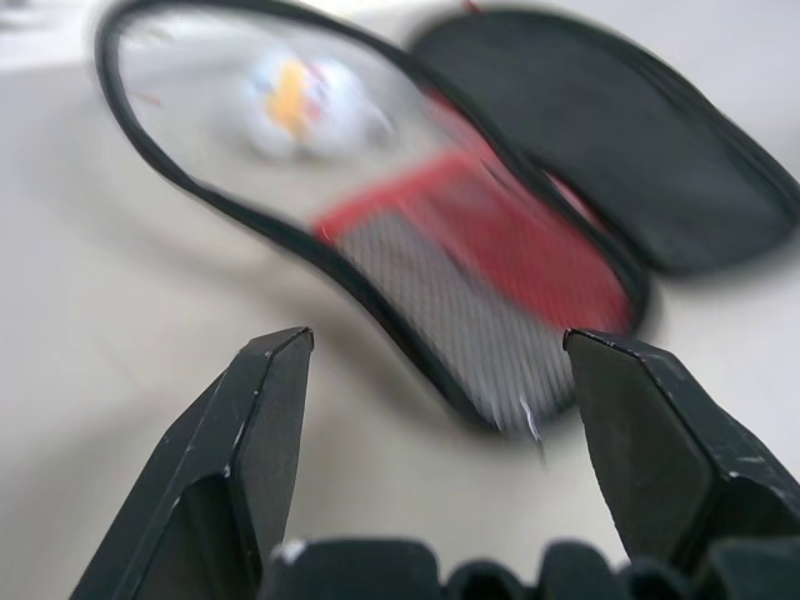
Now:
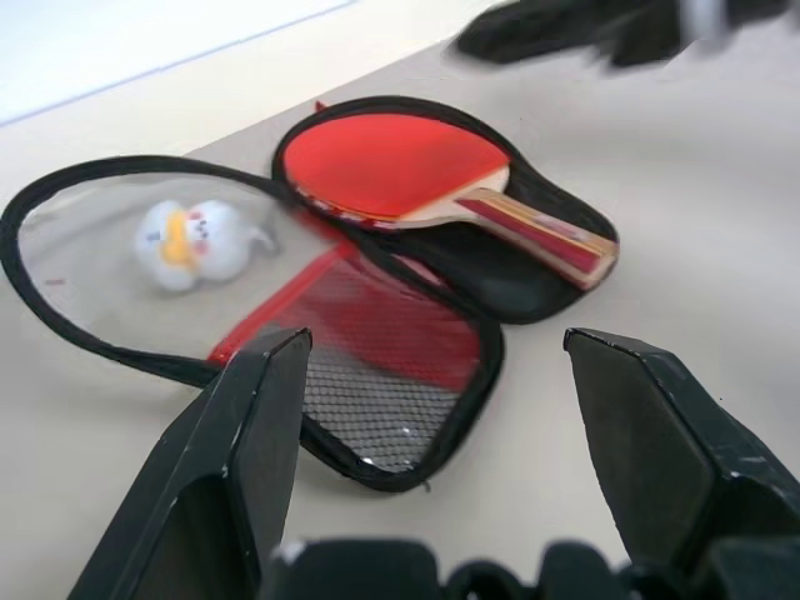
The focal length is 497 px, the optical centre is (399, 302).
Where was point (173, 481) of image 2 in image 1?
on the gripper
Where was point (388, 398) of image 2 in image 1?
[510, 329]
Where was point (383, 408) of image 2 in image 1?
[503, 339]
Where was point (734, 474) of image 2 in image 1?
on the gripper
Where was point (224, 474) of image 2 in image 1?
on the gripper
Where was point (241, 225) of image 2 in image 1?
[362, 100]
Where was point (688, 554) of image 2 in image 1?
on the gripper
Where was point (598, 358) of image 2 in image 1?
on the gripper
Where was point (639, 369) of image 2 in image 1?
on the gripper
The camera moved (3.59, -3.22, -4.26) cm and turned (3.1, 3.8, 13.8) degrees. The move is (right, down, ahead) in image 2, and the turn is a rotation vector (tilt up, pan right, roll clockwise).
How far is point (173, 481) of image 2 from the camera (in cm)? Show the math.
Match in image 1: it moves with the camera, so can't triangulate
Estimated depth ~ 6.0 cm
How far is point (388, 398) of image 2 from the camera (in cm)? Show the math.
Match in image 1: (510, 329)
Lens distortion: small
Without the rotation = (510, 329) rotated by (-3.1, -3.8, -13.8) degrees = (483, 332)
Disparity in x = 483 - 388 = 95 px
Pixels from centre = 483 - 399 = 84 px
Depth = (focal length * move right - pixels from centre * move ahead) / disparity = (497 * 3.59 - 84 * (-4.26)) / 95 = (1784.23 - (-357.84)) / 95 = 2142.07 / 95 = 22.5 cm
